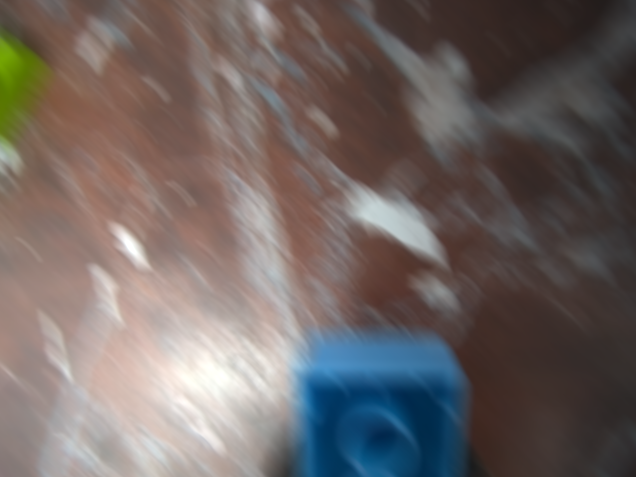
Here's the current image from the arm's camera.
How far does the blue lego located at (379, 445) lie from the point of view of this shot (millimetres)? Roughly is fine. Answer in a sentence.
The estimated depth of the blue lego located at (379, 445) from the camera is 78 millimeters.
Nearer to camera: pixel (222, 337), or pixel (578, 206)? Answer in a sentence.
Looking at pixel (222, 337) and pixel (578, 206), the camera sits closer to pixel (578, 206).
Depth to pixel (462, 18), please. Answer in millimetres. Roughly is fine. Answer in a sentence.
The camera sees pixel (462, 18) at a depth of 90 millimeters.
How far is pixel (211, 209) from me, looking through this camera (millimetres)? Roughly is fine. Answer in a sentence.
The image puts pixel (211, 209) at a depth of 107 millimeters.
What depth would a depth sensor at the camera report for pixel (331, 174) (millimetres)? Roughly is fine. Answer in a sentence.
The estimated depth of pixel (331, 174) from the camera is 100 millimeters.
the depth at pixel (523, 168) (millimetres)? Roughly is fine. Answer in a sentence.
The depth of pixel (523, 168) is 90 millimeters.
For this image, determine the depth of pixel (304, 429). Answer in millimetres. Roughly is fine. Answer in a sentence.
The depth at pixel (304, 429) is 75 millimeters.
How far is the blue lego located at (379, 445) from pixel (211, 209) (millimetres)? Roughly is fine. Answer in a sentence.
The distance separating the blue lego located at (379, 445) and pixel (211, 209) is roughly 70 millimeters.
